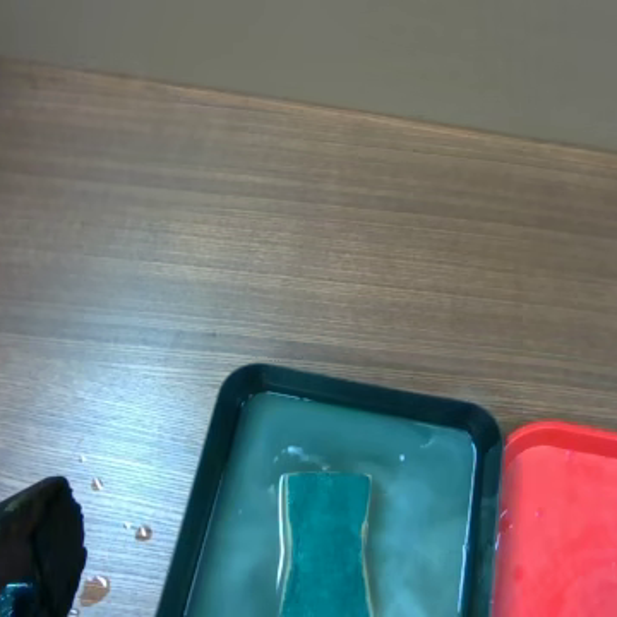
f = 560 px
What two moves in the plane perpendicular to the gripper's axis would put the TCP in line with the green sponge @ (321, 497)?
Move 2 cm left and 19 cm down.
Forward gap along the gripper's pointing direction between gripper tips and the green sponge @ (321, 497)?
Around 19 cm to go.
